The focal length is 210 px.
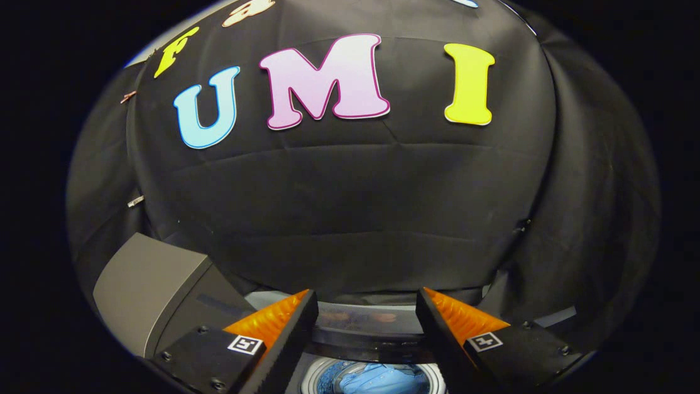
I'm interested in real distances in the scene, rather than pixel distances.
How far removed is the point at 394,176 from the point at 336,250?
37.7 cm

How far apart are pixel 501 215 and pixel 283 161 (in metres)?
0.780

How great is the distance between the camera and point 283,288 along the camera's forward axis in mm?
889

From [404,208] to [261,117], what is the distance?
56.3cm

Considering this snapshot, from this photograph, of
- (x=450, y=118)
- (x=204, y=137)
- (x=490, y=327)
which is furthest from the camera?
(x=204, y=137)

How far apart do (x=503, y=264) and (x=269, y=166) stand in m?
1.056

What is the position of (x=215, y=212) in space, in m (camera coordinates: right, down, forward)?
(-0.555, 0.059, 0.718)

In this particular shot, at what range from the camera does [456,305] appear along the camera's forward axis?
9.9 cm

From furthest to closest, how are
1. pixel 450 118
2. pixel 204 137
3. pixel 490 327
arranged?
pixel 204 137 > pixel 450 118 > pixel 490 327

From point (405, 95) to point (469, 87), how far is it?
203mm

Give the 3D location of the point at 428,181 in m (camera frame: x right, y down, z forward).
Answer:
(0.237, -0.056, 0.592)

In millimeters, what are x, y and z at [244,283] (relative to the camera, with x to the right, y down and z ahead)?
(-583, 516, 915)

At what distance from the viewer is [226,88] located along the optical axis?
19.63 inches

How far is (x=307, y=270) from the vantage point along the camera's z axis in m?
0.807

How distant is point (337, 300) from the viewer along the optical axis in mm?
871

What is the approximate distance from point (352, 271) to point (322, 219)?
0.957ft

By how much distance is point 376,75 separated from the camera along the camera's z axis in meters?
0.467

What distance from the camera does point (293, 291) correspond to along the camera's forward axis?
0.893 meters

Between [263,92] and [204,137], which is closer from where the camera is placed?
[263,92]

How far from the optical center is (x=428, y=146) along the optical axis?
54.5 cm

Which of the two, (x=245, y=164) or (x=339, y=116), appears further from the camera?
(x=245, y=164)

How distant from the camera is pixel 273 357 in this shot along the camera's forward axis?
0.057 m

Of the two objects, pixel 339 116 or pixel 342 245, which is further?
pixel 342 245
